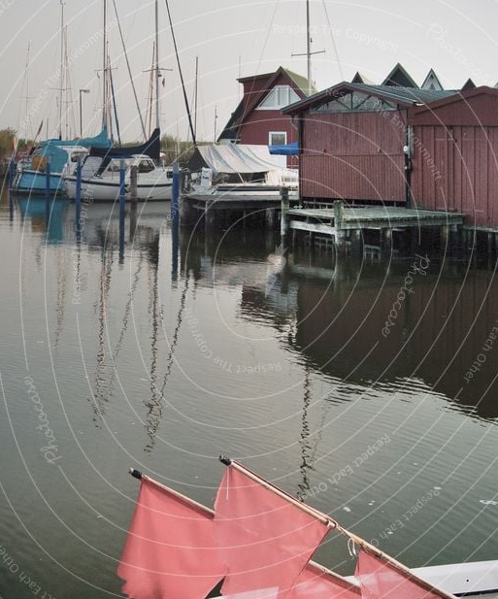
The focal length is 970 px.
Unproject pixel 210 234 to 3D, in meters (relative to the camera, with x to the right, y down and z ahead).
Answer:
(-0.98, -1.65, 24.72)

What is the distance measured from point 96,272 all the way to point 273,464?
10.2m

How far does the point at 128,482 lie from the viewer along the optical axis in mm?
6626

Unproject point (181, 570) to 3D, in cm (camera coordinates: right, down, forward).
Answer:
(-31, 124, 447)

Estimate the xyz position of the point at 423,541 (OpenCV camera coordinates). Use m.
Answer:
(1.04, 1.43, 5.74)

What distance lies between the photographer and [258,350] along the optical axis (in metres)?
10.8

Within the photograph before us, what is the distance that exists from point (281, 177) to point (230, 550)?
2351cm

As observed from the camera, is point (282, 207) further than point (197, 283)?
Yes

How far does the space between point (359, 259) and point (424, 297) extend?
173 inches

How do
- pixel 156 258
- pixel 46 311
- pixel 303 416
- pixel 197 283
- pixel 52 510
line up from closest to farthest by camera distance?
1. pixel 52 510
2. pixel 303 416
3. pixel 46 311
4. pixel 197 283
5. pixel 156 258

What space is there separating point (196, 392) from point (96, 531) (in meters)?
3.13

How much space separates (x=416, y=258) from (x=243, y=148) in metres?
10.6

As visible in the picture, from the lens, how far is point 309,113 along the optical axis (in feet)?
70.5

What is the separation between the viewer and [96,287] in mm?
14849

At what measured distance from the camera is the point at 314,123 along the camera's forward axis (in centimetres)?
2158

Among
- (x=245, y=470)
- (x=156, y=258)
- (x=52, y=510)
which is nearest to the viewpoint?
(x=245, y=470)

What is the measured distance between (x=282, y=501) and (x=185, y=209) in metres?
24.2

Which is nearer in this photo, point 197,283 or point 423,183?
point 197,283

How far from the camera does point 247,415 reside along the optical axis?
26.8 ft

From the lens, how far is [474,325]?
1221 centimetres

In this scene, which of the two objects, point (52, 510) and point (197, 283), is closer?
point (52, 510)

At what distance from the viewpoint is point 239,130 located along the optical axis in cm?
3133

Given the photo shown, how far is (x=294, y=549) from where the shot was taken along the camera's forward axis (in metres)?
3.97
